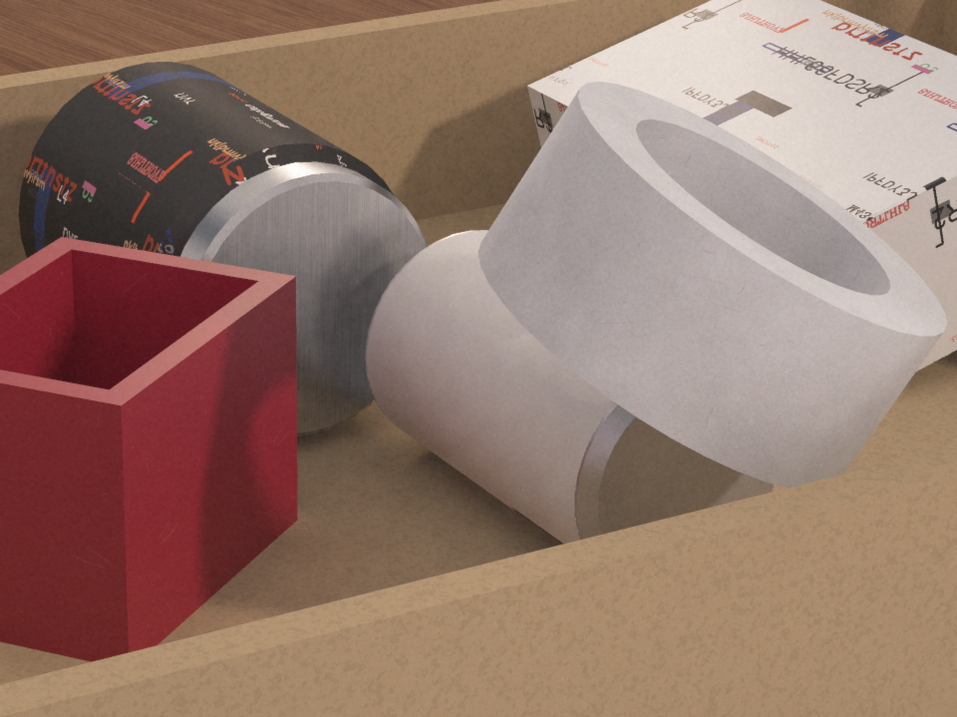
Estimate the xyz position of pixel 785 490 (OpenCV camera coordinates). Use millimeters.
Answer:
(72, 31, 748)

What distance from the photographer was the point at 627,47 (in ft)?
3.595

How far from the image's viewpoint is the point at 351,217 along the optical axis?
922 millimetres

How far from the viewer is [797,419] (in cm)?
76.7

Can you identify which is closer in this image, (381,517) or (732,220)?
(732,220)

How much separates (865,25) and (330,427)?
25.3 centimetres

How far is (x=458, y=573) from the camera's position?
2.311 ft

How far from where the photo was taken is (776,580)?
74.0 cm

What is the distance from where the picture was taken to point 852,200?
96.7cm

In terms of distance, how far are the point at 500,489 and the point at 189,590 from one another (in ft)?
0.305

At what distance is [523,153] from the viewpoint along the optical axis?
1142 mm

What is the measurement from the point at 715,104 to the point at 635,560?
0.356 m

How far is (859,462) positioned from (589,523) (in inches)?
5.30

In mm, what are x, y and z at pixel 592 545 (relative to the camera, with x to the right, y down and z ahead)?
(26, 42, 719)

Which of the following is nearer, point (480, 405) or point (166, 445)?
point (166, 445)

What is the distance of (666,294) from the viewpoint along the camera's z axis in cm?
75.4

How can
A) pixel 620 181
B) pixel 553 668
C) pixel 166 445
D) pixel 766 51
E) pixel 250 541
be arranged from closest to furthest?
pixel 553 668 → pixel 620 181 → pixel 166 445 → pixel 250 541 → pixel 766 51
